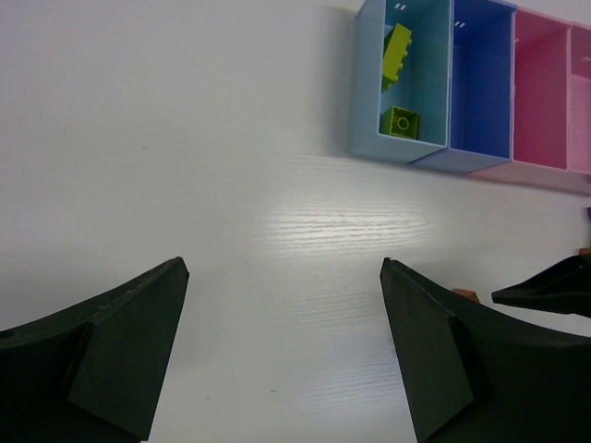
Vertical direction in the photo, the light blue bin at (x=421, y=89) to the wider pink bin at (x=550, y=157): down.
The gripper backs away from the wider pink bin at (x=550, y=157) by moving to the left.
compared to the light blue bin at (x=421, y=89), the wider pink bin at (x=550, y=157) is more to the right in this shot.
